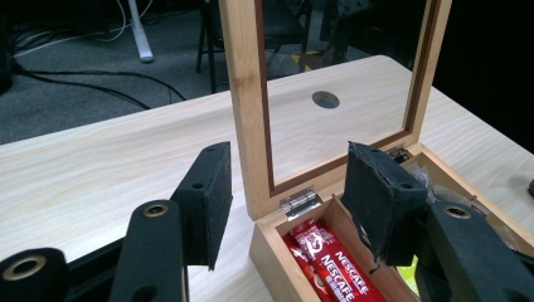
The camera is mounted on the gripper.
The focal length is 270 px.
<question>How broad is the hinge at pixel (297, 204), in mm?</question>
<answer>18 millimetres</answer>
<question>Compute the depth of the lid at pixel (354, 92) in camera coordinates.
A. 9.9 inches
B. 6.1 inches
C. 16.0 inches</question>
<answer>A</answer>
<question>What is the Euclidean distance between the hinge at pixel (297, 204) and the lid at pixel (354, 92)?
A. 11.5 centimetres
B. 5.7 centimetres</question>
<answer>A</answer>
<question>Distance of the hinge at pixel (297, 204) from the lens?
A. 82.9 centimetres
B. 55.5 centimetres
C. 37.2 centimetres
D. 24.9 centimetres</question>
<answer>D</answer>
